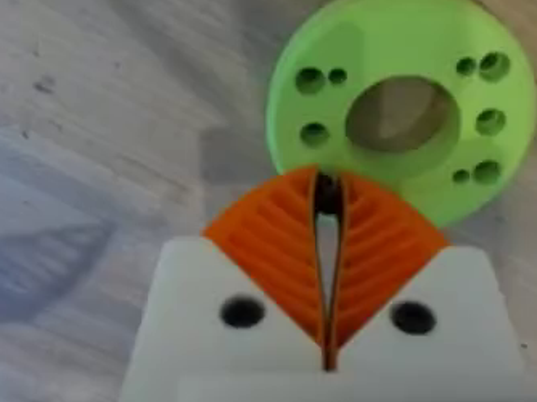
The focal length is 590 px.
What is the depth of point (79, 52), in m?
0.198
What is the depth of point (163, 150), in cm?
21.6
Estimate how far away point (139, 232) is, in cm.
23.3
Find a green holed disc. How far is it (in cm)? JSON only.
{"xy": [401, 29], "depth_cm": 17.6}
